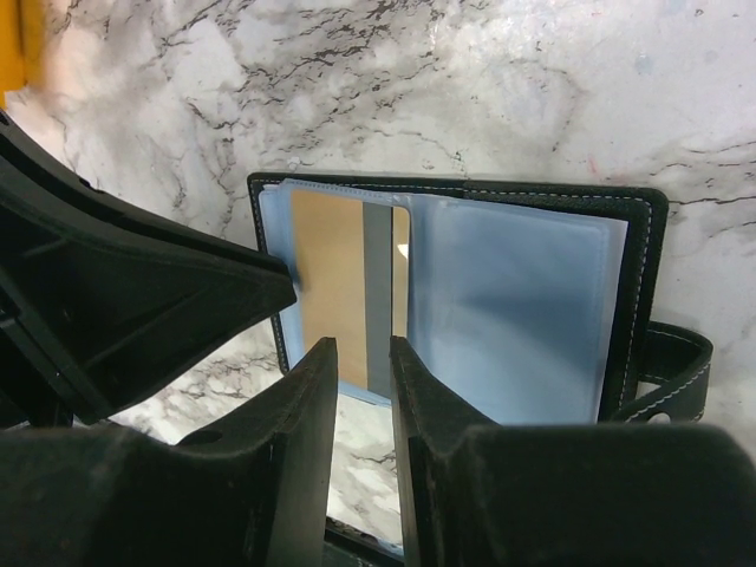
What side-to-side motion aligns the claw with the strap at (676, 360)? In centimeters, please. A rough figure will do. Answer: Right: 9 centimeters
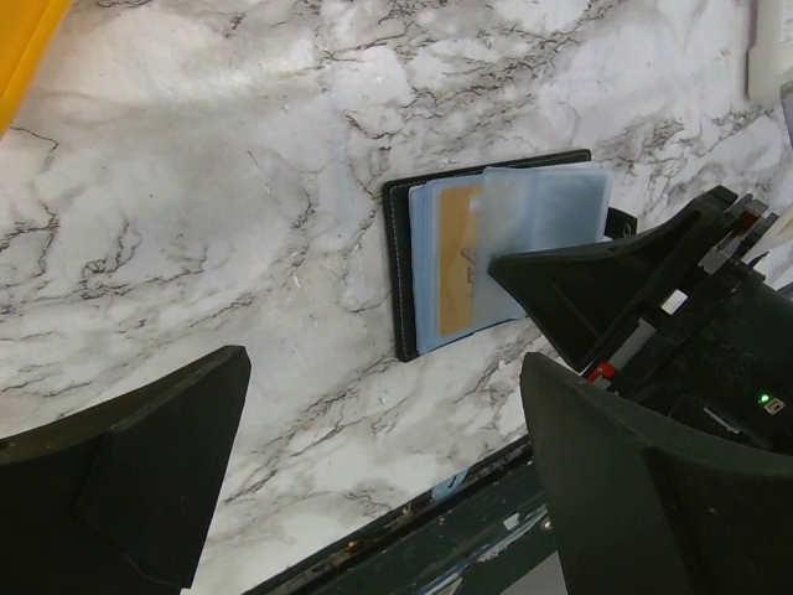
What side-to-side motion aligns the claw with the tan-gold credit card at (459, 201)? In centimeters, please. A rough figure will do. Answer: Right: 4 centimeters
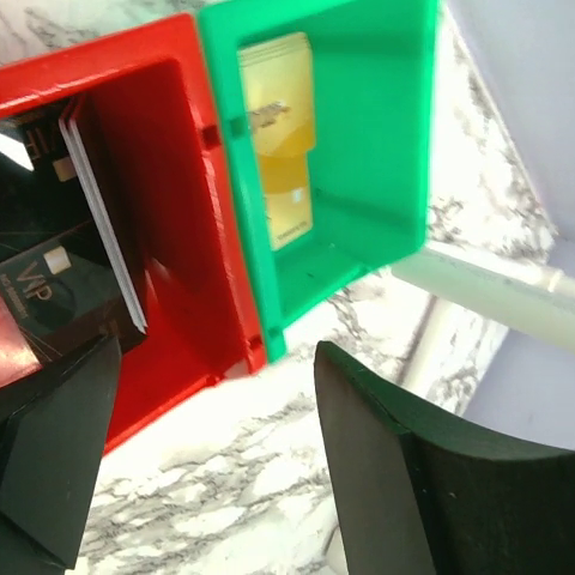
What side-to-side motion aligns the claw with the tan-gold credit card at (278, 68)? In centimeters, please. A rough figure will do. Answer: Right: 3 centimeters
